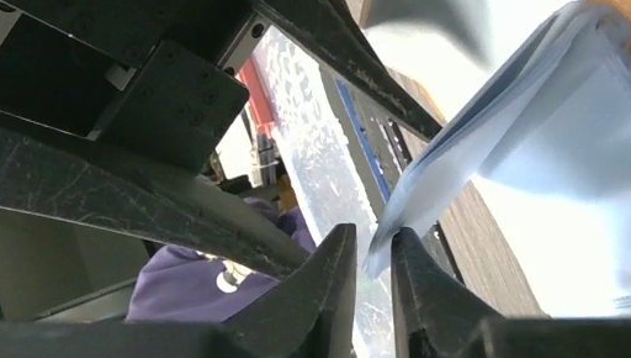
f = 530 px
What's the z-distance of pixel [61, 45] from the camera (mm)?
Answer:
around 157 millimeters
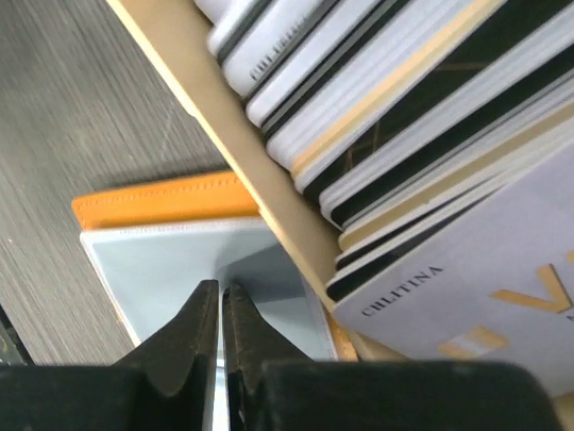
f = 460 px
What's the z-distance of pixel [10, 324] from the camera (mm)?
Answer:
around 255 millimeters
